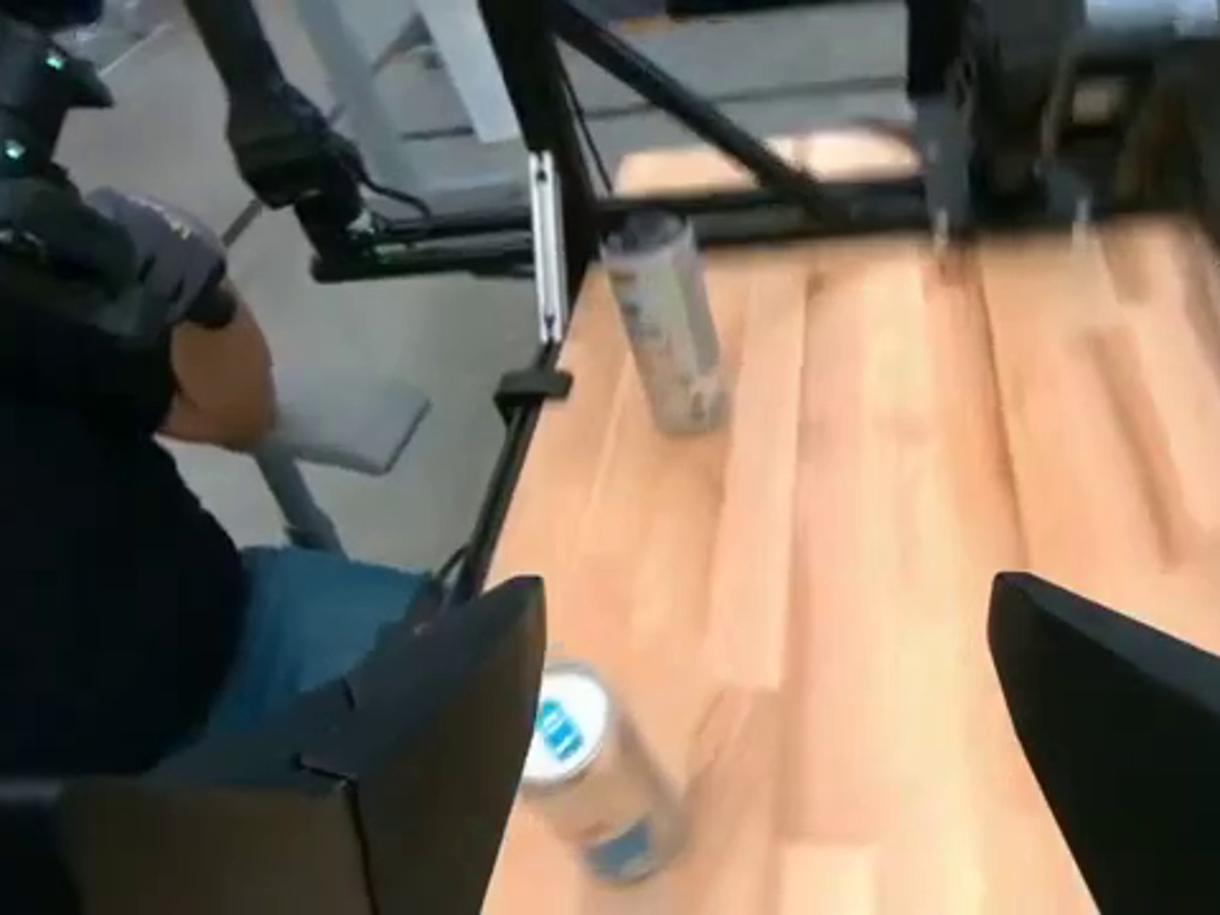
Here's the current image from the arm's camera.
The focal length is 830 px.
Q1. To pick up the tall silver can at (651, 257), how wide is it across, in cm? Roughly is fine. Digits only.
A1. 5

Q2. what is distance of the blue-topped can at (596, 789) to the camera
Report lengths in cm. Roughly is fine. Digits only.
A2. 32

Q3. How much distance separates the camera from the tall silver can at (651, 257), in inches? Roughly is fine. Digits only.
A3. 19

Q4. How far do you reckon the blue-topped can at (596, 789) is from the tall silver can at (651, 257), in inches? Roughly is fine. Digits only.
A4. 12

